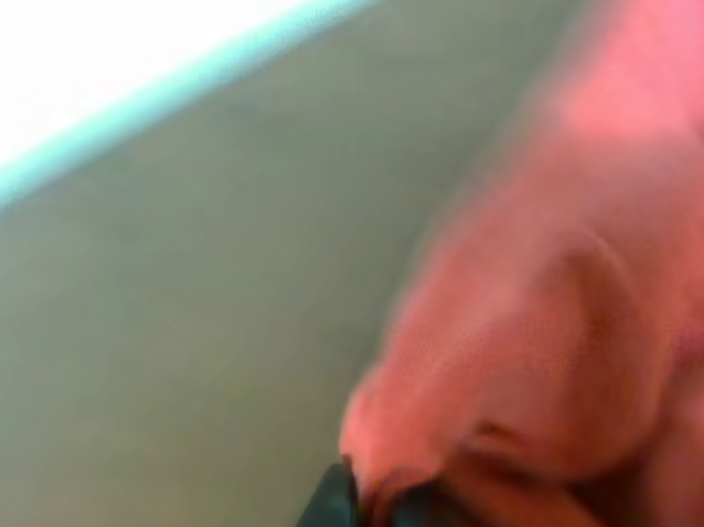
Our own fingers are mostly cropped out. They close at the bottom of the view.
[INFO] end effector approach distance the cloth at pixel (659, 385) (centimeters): 7.4
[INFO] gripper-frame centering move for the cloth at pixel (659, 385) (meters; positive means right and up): [0.085, -0.025]
